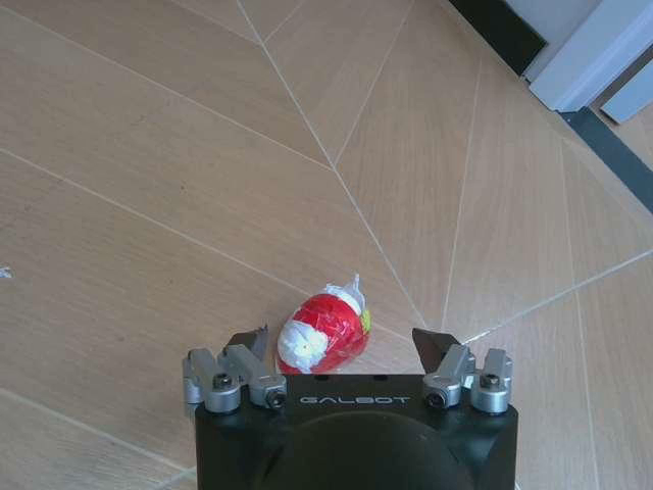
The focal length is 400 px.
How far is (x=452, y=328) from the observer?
13.78 inches

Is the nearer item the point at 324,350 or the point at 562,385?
the point at 324,350

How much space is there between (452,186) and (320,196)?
0.555ft

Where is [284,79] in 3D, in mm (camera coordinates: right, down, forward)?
(-44, -194, 458)

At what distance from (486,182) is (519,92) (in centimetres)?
26.5

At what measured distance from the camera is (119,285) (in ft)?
0.90

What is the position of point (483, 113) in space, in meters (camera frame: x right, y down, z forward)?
(0.229, -0.190, 0.565)

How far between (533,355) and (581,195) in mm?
289

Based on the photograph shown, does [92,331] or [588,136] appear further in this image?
[588,136]

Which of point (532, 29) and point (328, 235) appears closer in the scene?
point (328, 235)

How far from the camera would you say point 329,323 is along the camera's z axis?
255 mm

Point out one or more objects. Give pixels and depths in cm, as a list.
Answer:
- red-and-white wrapper [323,331]: 25.2 cm

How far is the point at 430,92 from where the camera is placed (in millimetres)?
549

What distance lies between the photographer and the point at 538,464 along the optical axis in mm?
306

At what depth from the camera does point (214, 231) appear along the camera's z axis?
1.059 feet

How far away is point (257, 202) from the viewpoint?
0.35 m

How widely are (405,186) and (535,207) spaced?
0.18 metres

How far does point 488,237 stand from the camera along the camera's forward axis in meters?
0.43
